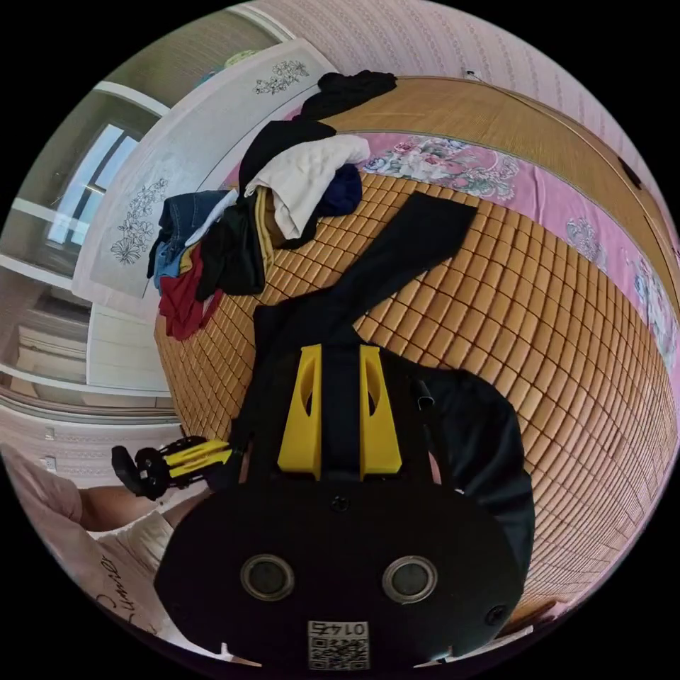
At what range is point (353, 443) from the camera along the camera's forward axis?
243mm

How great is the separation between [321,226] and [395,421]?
1.179 feet

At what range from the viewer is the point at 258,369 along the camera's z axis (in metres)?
0.32

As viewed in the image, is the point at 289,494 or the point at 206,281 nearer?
the point at 289,494

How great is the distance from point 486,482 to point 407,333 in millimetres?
211

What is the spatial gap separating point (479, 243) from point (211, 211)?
671 mm

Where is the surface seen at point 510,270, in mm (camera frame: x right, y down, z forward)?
(219, -100, 186)

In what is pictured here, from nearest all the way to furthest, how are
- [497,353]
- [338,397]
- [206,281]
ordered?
[497,353], [338,397], [206,281]

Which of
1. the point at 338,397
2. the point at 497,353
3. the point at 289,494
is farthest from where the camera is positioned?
the point at 338,397

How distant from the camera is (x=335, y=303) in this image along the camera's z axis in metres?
0.28

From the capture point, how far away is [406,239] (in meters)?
0.25

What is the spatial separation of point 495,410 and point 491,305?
4.86 inches

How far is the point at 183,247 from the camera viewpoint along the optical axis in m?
0.43

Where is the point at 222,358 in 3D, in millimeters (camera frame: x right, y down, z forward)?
(-254, 21, 384)

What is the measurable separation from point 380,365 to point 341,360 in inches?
6.62

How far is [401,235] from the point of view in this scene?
0.835ft

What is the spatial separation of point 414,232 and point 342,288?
0.14 m

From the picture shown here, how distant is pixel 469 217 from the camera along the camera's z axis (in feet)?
0.70

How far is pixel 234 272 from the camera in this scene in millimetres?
349

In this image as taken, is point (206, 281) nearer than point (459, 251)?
No

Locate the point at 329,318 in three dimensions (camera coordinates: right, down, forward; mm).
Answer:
(-16, -43, 283)

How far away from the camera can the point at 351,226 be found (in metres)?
0.30

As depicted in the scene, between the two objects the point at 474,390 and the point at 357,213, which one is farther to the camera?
the point at 357,213
